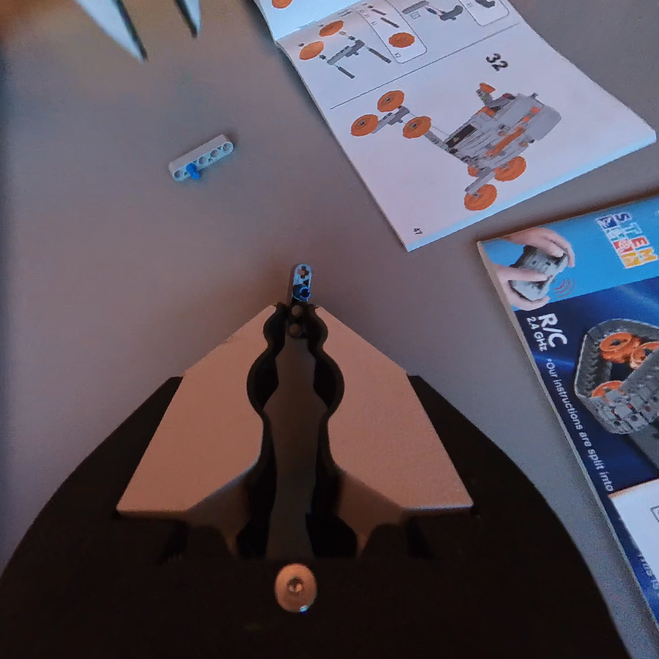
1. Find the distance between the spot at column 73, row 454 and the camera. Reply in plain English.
Depth: 15.1 centimeters.
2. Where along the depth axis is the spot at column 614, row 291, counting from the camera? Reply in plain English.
Around 15.0 centimeters.
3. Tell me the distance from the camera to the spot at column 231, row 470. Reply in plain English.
It's 6.9 centimeters away.
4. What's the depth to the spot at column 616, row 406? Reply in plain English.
I'd estimate 13.6 centimeters.
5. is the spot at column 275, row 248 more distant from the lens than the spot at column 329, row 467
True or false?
true
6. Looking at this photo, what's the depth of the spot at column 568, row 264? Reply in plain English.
Looks like 15.5 centimeters.
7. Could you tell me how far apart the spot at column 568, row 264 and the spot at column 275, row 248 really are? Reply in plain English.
12.8 centimeters
